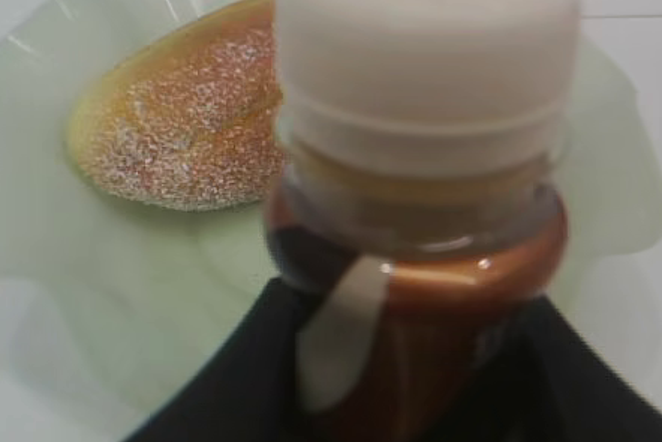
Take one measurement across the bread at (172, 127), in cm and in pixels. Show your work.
True span ≈ 5.8 cm
Opposite edges: (167, 35), (178, 209)
Span in the image = √((178 − 167)² + (209 − 35)²) = 174 px
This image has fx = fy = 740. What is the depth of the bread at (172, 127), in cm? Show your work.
Distance from the camera = focal length × true span / span in the image = 740 × 5.8 / 174 = 24.7 cm
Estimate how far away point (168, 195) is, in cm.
24.1
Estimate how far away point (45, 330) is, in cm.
22.7
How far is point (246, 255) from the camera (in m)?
0.253
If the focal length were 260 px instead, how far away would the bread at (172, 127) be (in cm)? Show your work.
Distance from the camera = focal length × true span / span in the image = 260 × 5.8 / 174 = 8.7 cm
